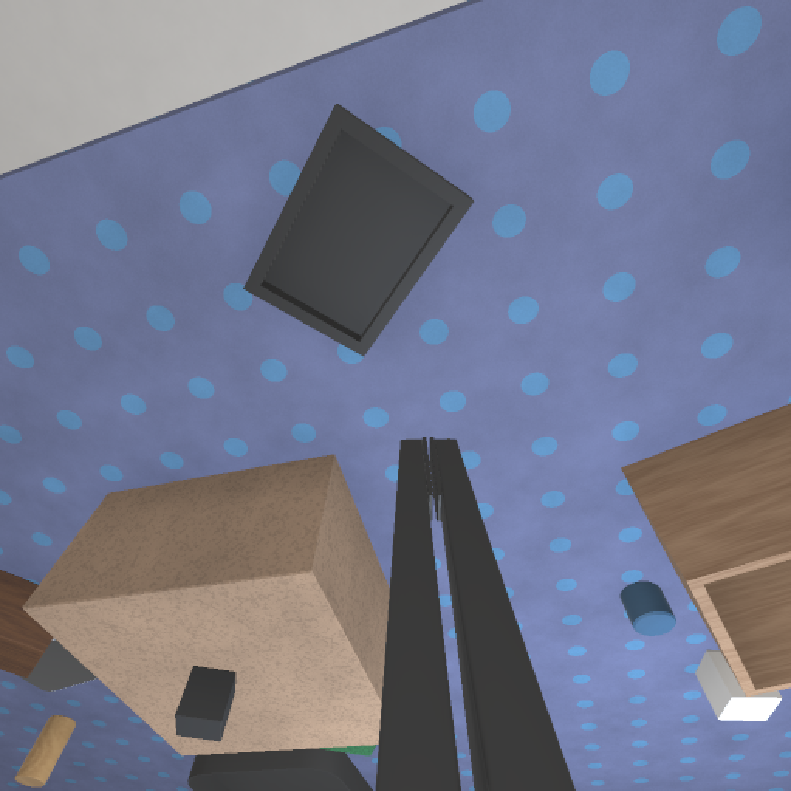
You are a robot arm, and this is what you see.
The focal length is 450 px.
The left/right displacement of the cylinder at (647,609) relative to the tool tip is 0.181 metres to the right.
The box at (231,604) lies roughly 0.175 metres from the fingertips.
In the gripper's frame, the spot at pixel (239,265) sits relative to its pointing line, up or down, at 0.019 metres up.
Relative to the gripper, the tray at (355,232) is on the left.
